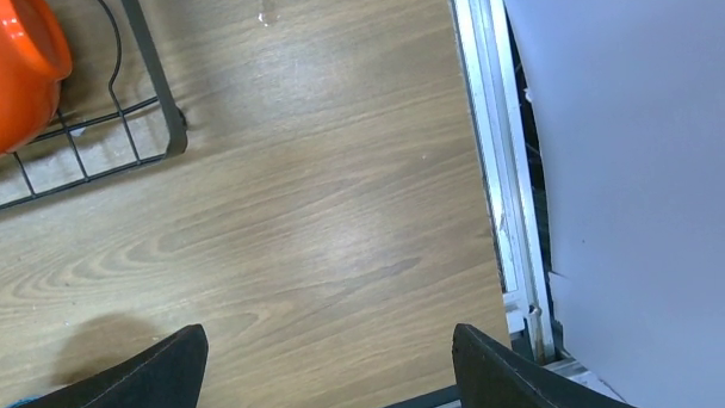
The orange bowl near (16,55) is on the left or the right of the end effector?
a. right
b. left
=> b
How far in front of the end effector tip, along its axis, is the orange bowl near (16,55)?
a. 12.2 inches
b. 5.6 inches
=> b
